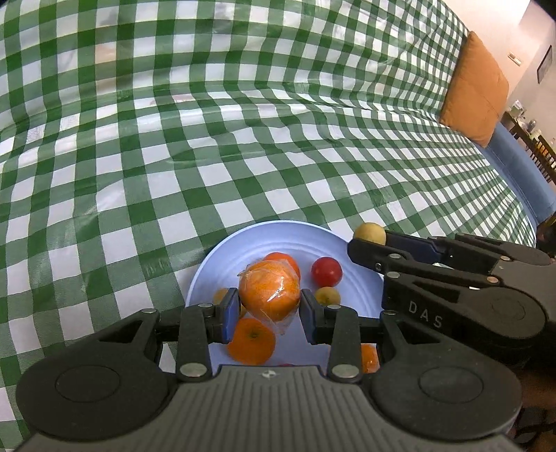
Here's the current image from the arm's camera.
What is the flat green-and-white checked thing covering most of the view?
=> a checked cloth
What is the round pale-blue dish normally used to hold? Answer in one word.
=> food
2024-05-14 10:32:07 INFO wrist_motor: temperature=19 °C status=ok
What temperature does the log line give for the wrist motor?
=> 19 °C
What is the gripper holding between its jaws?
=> a round orange object
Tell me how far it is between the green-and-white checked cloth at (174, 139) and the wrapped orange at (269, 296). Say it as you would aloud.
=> Twenty-two centimetres.
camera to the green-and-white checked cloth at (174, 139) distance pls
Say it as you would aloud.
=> Twenty-five centimetres.
